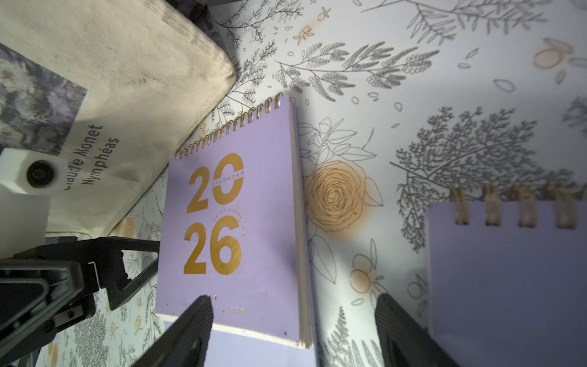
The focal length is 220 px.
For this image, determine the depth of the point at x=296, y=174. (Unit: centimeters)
13.3
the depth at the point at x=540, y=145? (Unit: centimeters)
8.3
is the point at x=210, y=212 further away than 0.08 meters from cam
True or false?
true
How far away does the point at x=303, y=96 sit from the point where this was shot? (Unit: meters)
0.153
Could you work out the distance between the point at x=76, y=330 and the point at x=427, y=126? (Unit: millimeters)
521
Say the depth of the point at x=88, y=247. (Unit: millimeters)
202
